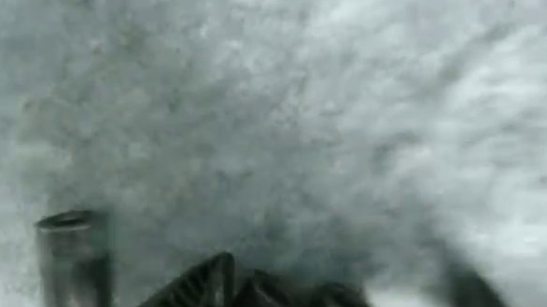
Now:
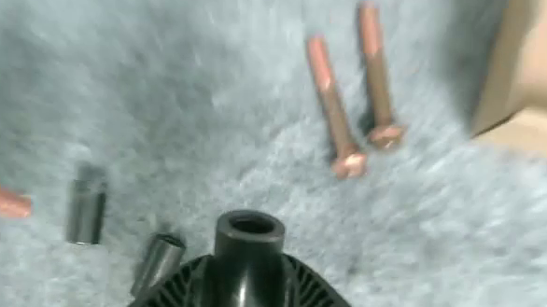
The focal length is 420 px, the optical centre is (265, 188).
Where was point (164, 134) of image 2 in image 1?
[205, 99]
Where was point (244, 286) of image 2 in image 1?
moved
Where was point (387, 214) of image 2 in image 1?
out of view
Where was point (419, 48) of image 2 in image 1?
out of view
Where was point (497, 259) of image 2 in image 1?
out of view
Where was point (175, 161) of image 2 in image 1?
[239, 155]
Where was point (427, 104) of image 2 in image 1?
out of view
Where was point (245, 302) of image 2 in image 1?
moved
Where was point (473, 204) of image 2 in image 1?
out of view
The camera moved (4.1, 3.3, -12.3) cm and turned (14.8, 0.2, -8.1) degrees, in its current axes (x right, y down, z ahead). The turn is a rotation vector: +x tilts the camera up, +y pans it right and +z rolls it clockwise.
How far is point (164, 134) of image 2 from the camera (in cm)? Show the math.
In image 1: (205, 99)
Lens distortion: small
Corrected for the turn = (205, 99) rotated by (-14.8, -0.2, 8.1) degrees = (210, 201)
Parallax in y = 201 - 134 = 67 px
Pixels from centre = 201 - 188 = 13 px
Depth = (focal length * move down - pixels from centre * move ahead) / parallax = (420 * 3.3 - 13 * (-12.3)) / 67 = (1386 - (-159.9)) / 67 = 1545.9 / 67 = 23.1 cm
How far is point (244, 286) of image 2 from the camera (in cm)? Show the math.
In image 1: it moved, so can't triangulate
Depth: about 11.6 cm
